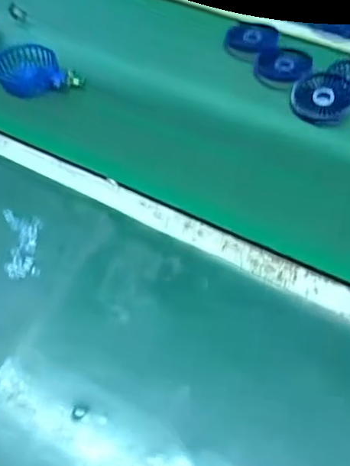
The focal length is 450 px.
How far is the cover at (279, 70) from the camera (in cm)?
68.7
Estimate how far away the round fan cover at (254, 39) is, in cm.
72.9
